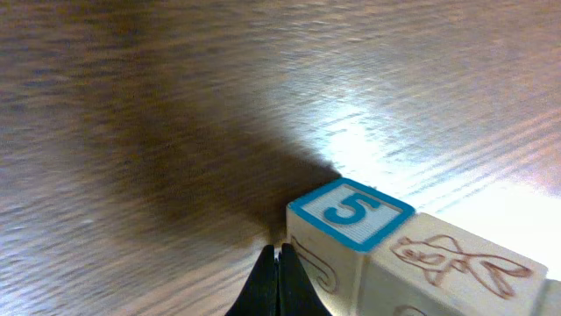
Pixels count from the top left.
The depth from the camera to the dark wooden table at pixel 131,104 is three inches.
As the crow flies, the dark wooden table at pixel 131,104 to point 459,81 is five inches.
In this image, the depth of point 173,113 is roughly three inches.
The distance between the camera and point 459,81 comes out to five inches.
